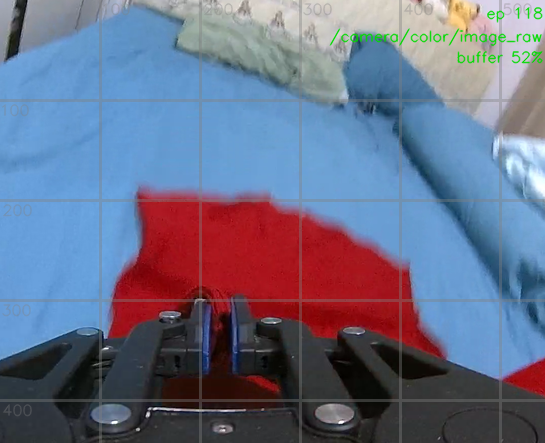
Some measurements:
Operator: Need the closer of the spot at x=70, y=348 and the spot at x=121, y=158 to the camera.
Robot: the spot at x=70, y=348
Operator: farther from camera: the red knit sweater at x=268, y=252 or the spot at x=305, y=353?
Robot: the red knit sweater at x=268, y=252
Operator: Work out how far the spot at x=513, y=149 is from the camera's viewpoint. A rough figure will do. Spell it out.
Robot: ninety-five centimetres
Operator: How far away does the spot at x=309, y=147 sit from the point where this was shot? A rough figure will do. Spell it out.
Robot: ninety centimetres
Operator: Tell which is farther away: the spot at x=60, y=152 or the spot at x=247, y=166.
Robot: the spot at x=247, y=166
